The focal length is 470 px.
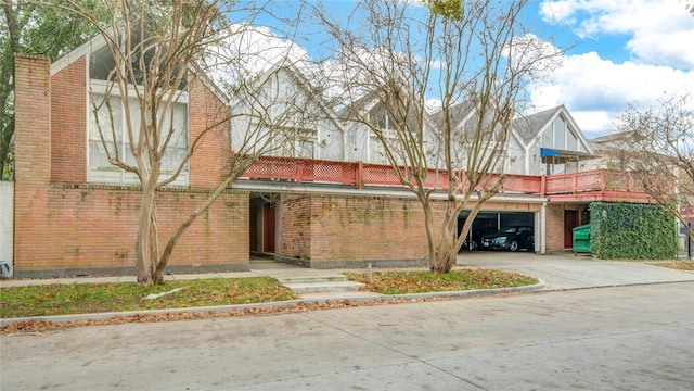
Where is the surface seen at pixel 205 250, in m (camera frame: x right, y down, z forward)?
(-4.21, 1.63, 14.03)

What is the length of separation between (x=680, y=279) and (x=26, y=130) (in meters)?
20.3

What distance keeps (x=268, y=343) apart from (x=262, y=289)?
14.3 feet

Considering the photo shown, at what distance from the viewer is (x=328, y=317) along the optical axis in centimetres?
870

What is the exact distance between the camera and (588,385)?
4.84m

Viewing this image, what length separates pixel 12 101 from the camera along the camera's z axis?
859 inches

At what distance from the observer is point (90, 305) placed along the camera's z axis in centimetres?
879

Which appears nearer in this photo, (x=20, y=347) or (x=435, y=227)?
(x=20, y=347)

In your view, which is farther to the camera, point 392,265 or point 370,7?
point 392,265

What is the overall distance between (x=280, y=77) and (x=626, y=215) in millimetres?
16690

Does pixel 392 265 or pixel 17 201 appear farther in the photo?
pixel 392 265

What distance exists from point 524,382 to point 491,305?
551 cm

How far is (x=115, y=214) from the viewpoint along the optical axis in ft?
43.2

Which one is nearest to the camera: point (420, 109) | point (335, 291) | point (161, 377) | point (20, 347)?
point (161, 377)

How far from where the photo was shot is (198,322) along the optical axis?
8219 millimetres

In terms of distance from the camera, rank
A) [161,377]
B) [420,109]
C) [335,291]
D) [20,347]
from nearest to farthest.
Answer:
1. [161,377]
2. [20,347]
3. [335,291]
4. [420,109]

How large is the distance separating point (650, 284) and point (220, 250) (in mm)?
13348

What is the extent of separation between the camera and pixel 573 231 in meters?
23.0

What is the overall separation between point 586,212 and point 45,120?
24.1 metres

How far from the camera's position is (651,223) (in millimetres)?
21766

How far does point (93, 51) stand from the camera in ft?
47.1

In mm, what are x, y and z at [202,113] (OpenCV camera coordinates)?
(-4713, -2665, 15359)

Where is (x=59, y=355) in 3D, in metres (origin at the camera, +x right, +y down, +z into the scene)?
(-3.69, 2.05, 6.04)
